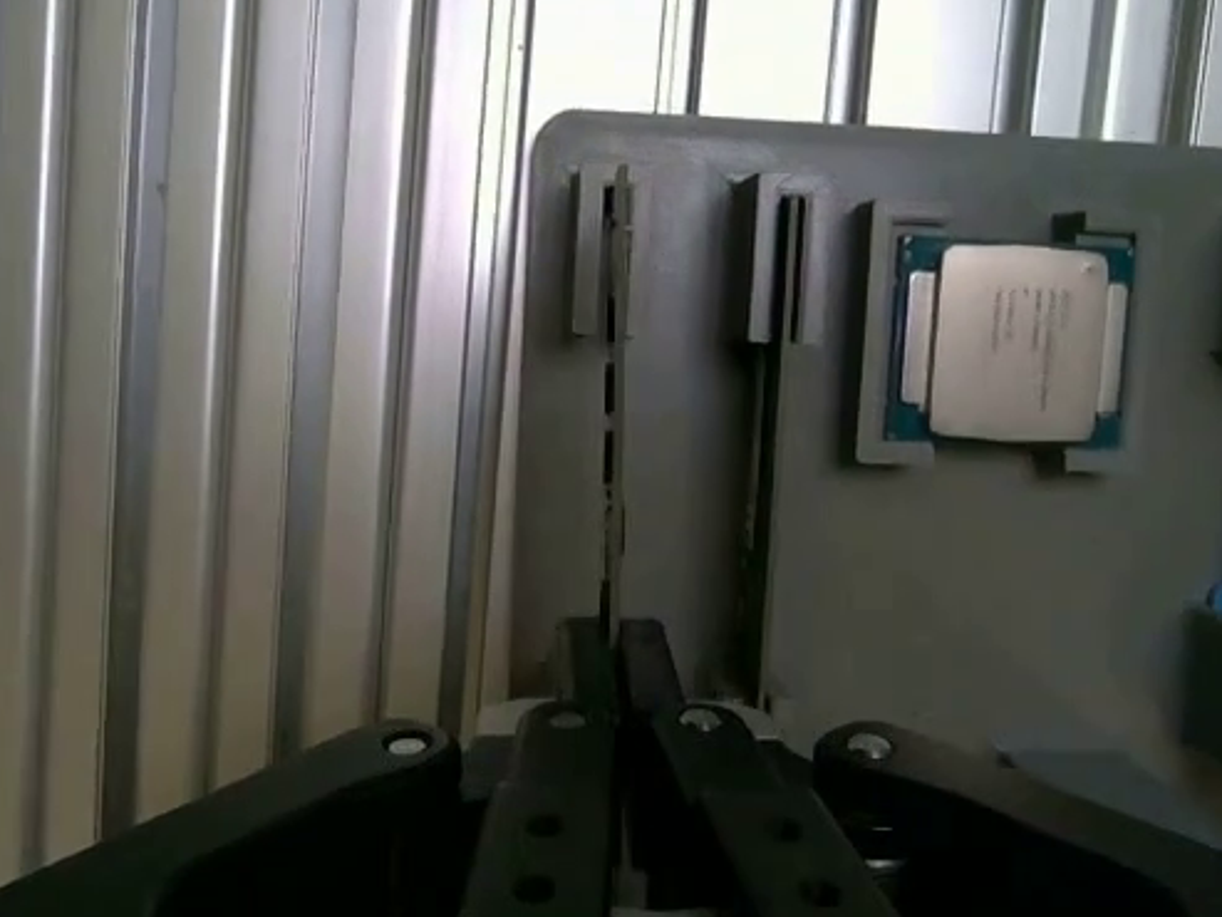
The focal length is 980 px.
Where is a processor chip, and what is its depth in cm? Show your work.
Location: (1022, 308)
Endpoints: (1011, 442), (1025, 247)
Size in pixels = √((1025 − 1011)² + (442 − 247)²) = 196 px
Real size ≈ 4.3 cm
Distance = focal length × real size ÷ size in pixels = 980 × 4.3 ÷ 196 = 21.5 cm
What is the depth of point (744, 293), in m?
0.214
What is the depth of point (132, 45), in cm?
22.1
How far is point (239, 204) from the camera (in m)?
0.224
